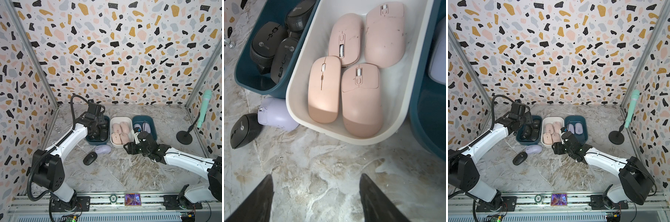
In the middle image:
my fingertips and the white bin at (295, 92): how far apart, in cm? No need to be exact. Write numbers in words.

fourteen centimetres

Would the gripper still be short of the black mouse at (244, 131) after advancing 36 centimetres in the direction it points? (Y/N)

N

how far sideways is the lavender mouse at (276, 116) from the tool tip
I need it in cm. No need to be exact. Write numbers in words.

left eight centimetres

Robot, how far forward along the gripper's axis is the lavender mouse at (276, 116) from your fingertips, in cm? No need to be exact. Write numbers in words.

fourteen centimetres

Give me the side offset to the black mouse at (244, 131), measured from the fingertips. I need it in cm. No need to be exact. Write numbers in words.

left sixteen centimetres

